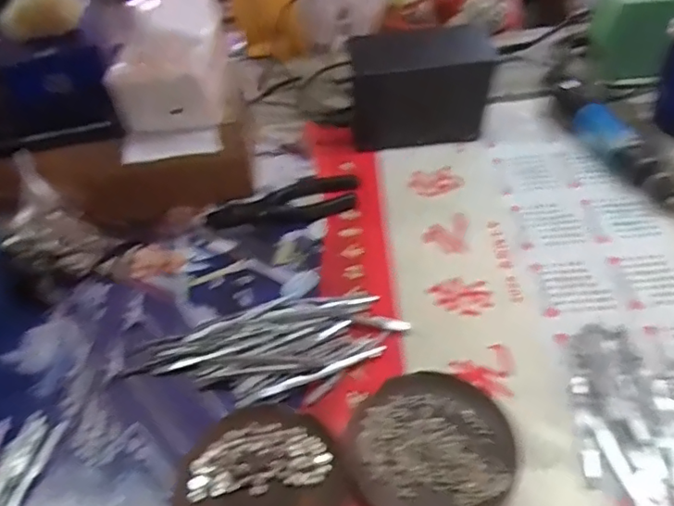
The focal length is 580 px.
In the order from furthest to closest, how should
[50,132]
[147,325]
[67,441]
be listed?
1. [50,132]
2. [147,325]
3. [67,441]

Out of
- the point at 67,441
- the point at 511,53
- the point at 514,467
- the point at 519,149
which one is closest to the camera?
the point at 514,467

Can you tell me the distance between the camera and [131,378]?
0.494 meters

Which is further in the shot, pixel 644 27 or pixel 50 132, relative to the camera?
pixel 644 27

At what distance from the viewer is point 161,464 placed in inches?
17.49

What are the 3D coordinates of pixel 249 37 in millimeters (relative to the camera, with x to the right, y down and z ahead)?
(-132, -325, 873)

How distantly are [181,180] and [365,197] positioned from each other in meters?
0.195

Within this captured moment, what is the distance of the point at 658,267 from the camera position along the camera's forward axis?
515mm

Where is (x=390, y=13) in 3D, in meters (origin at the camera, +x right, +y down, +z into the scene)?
(0.081, -0.365, 0.878)

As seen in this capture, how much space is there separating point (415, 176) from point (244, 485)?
1.223 feet

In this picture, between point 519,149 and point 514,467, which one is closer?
point 514,467

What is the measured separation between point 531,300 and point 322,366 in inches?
7.64

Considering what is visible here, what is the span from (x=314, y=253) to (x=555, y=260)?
0.759ft

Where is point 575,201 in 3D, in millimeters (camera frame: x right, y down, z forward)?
(242, -52, 583)

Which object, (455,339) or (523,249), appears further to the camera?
(523,249)

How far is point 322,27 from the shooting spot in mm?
804

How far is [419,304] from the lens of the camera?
0.515 metres

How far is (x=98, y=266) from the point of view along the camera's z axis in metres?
0.589

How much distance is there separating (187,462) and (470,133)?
0.472m

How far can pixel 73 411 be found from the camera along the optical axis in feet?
1.568

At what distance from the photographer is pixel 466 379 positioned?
0.452 metres

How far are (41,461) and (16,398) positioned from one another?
0.250ft

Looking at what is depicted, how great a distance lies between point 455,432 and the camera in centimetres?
41.6
